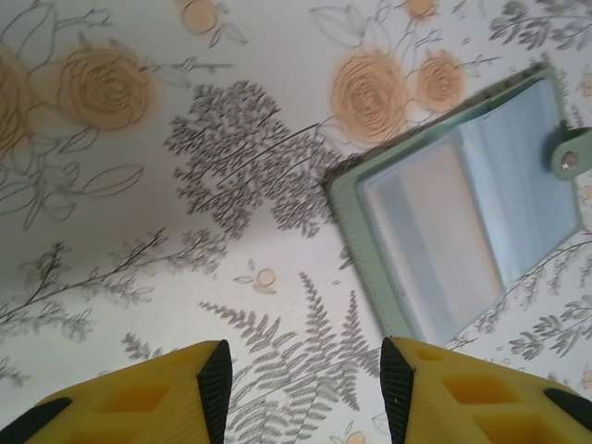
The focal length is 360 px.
Operator: What distance separates pixel (123, 287) from the camera?
(A) 6.4 cm
(B) 13.0 cm
(C) 9.1 cm
Robot: (B)
Operator: Give the depth of pixel (239, 389) relative to the camera.
(A) 6.7 cm
(B) 10.1 cm
(C) 22.7 cm
(D) 15.1 cm
Robot: (D)
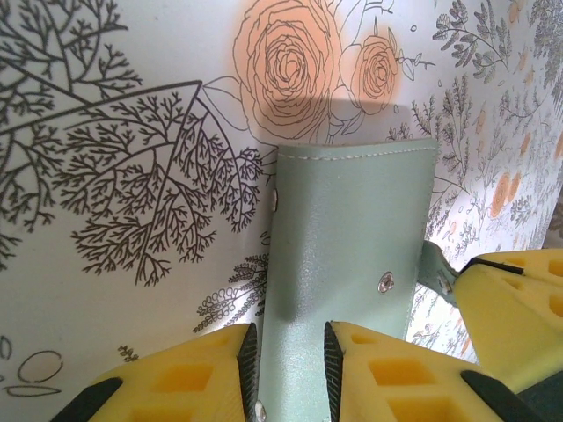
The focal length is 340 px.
Operator: What distance separates pixel (414, 350) from the camera?
(A) 3.9 cm
(B) 7.1 cm
(C) 12.9 cm
Robot: (B)
Operator: Give the depth of pixel (44, 377) relative to the camera.
(A) 4.2 cm
(B) 11.7 cm
(C) 19.7 cm
(D) 7.0 cm
Robot: (D)
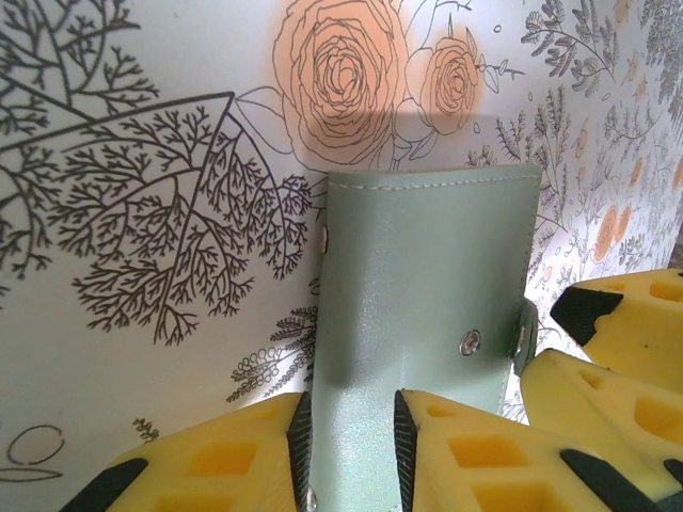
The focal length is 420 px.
Operator: What distance separates pixel (565, 349) from the camera?
(A) 5.9 cm
(B) 28.5 cm
(C) 16.8 cm
(D) 9.9 cm
Robot: (B)
Operator: Give the depth of pixel (253, 356) relative to the camera.
(A) 17.1 cm
(B) 9.5 cm
Robot: (B)
